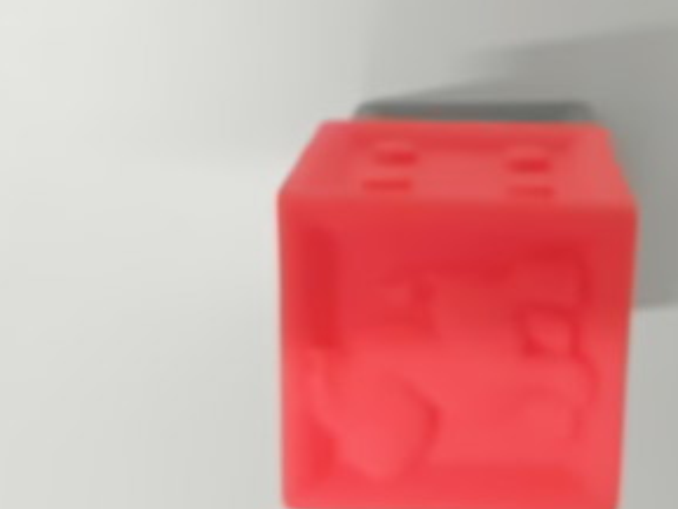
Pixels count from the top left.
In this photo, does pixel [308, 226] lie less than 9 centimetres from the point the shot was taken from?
No

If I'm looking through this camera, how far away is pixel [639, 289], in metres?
I'd say 0.283 metres.

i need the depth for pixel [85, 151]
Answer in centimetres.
Looks like 29.3 centimetres.

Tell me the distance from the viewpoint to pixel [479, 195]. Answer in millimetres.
Depth: 181 millimetres.

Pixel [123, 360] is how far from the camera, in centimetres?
About 30.7 centimetres from the camera.

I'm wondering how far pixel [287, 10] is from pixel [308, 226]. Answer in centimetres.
About 11.0 centimetres apart.

